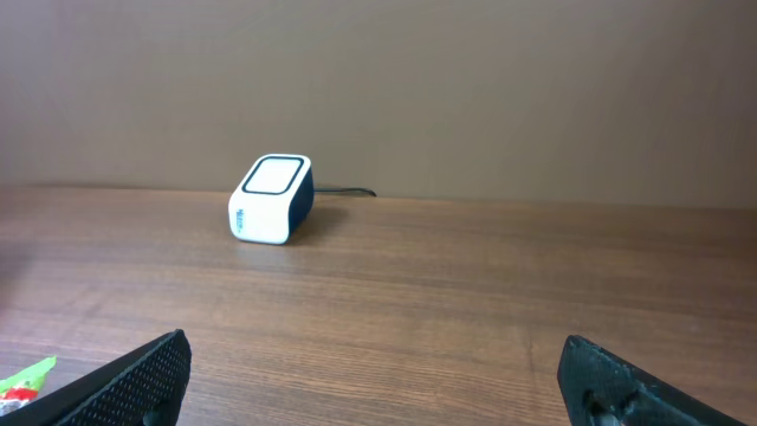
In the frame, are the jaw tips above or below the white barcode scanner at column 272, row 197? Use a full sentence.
The jaw tips appear below the white barcode scanner at column 272, row 197 in the frame.
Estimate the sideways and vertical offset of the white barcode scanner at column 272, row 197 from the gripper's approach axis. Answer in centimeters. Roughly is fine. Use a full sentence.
Aligning the claw with the white barcode scanner at column 272, row 197 in the gripper's own frame takes 14cm left and 12cm down.
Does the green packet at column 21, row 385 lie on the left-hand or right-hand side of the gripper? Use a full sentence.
Relative to my fingers, the green packet at column 21, row 385 is on my left.
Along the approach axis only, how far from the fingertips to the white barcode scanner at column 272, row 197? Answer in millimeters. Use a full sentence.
Along where the gripper points, the separation between its tips and the white barcode scanner at column 272, row 197 is 391mm.
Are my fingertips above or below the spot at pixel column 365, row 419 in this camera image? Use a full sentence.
The fingertips appear above the spot at pixel column 365, row 419 in the camera image.
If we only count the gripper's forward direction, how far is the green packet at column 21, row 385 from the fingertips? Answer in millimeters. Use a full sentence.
Projected onto the approach axis, the distance from the fingertips to the green packet at column 21, row 385 comes to 129mm.
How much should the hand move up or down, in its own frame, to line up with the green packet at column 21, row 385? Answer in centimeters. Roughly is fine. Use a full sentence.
The up/down offset of the green packet at column 21, row 385 from the tool axis, in the gripper frame, is 16cm down.
